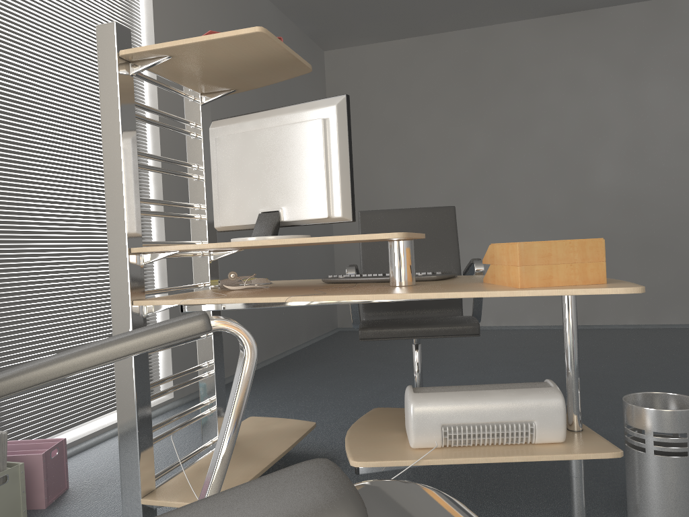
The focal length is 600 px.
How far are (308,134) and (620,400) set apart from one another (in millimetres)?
2328

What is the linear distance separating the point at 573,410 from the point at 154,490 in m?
1.30

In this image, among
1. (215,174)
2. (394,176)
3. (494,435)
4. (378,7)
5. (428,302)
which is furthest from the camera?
(394,176)

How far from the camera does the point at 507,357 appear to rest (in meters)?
4.44

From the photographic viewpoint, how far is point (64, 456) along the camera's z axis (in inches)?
88.6

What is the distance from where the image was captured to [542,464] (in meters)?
2.27

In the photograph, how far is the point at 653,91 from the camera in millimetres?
5455

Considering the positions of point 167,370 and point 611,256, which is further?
point 611,256

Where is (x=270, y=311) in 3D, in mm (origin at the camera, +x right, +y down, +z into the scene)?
(-595, 422, 4773)

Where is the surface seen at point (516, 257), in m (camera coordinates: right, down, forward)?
(0.44, 0.00, 1.51)

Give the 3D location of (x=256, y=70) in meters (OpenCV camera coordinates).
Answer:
(-0.29, -0.62, 1.97)

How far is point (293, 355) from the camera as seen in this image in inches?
195

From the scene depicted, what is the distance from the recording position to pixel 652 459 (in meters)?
1.66

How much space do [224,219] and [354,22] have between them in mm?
4263

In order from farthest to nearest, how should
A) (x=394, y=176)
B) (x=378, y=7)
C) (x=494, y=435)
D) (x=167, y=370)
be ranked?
(x=394, y=176) > (x=378, y=7) > (x=167, y=370) > (x=494, y=435)

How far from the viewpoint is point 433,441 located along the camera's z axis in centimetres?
166

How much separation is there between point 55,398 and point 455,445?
1903 millimetres

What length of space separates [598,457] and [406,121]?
16.2ft

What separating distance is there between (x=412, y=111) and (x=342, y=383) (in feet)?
10.9

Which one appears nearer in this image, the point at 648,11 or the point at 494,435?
the point at 494,435

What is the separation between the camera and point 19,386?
0.59 meters

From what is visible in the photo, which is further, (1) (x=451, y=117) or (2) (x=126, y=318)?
(1) (x=451, y=117)

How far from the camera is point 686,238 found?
213 inches
